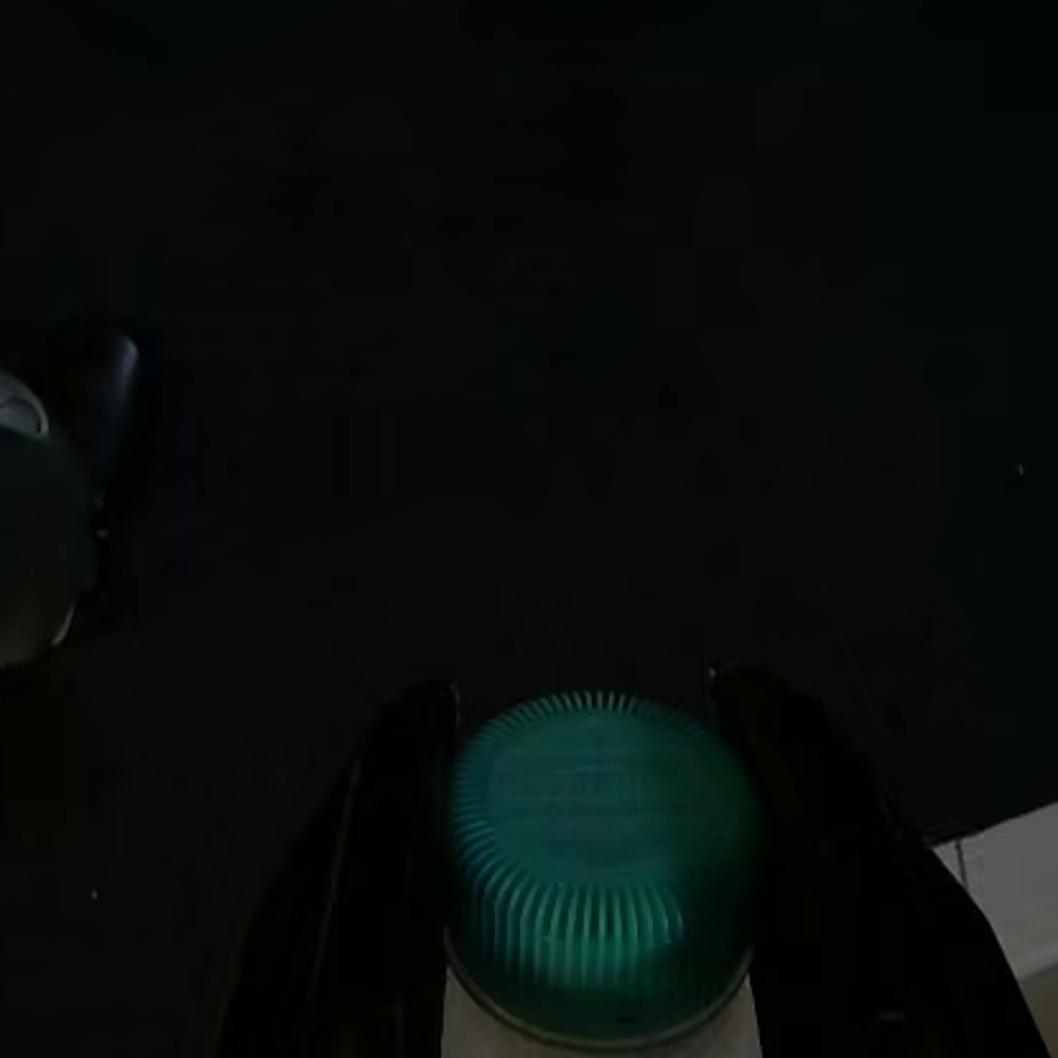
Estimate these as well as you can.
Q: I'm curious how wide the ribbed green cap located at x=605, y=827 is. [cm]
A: around 2.3 cm
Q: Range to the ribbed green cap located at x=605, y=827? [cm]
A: around 7.8 cm
